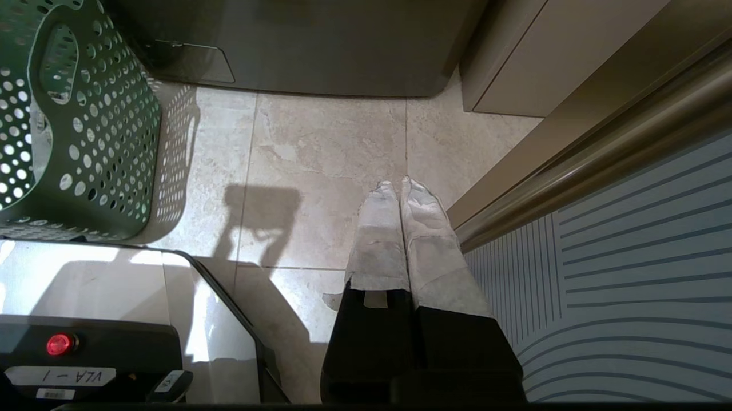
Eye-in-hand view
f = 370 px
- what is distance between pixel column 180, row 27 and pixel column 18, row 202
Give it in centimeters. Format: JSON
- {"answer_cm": 38.5}
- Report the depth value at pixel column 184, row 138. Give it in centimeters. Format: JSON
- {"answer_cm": 78.3}
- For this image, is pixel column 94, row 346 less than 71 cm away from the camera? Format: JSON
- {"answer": true}
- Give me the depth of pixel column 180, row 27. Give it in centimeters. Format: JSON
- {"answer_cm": 63.3}
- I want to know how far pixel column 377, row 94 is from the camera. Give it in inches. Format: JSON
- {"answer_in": 32.0}
